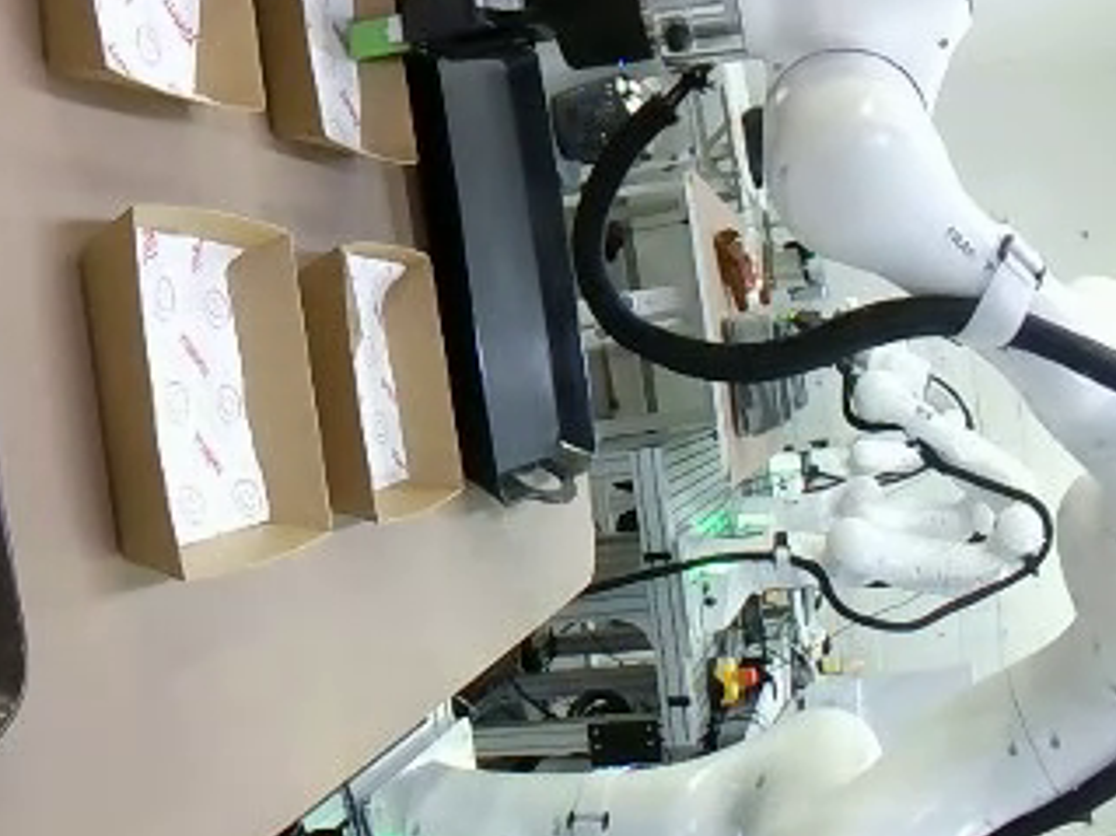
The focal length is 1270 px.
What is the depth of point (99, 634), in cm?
45.9
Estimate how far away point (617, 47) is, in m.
0.653
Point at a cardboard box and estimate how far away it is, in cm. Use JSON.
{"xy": [411, 306], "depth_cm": 77.9}
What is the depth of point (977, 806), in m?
0.855
